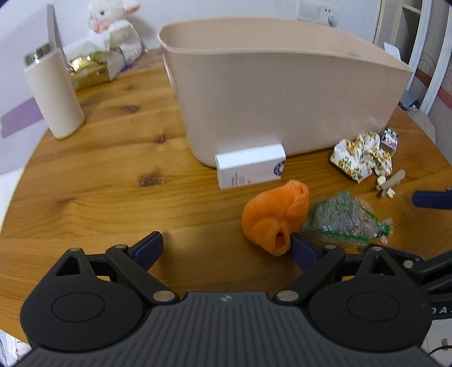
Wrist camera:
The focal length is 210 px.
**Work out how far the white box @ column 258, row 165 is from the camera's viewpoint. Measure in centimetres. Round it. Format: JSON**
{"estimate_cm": 17}

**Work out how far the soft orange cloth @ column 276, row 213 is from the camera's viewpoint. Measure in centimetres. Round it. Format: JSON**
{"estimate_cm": 14}

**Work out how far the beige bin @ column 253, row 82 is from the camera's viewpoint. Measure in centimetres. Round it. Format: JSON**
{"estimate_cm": 12}

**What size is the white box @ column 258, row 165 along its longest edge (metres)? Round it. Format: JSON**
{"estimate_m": 0.06}

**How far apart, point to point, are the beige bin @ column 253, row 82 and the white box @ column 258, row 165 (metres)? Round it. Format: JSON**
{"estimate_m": 0.07}

